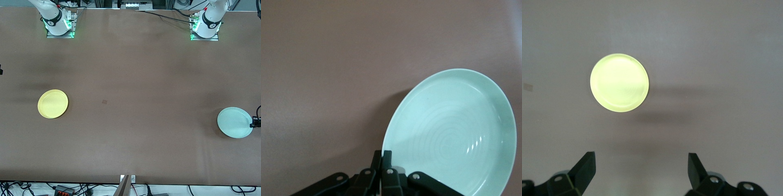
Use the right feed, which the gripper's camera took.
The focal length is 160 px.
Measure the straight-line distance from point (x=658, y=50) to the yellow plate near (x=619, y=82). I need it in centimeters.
About 16.0 centimeters

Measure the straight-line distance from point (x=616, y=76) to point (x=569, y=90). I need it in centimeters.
About 16.7 centimeters

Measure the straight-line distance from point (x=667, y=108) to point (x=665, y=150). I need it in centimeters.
About 15.4 centimeters

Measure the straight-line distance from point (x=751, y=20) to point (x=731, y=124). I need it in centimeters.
About 33.4 centimeters

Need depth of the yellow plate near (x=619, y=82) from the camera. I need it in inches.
About 20.1 inches

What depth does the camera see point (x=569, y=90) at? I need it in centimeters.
About 52.3 centimeters

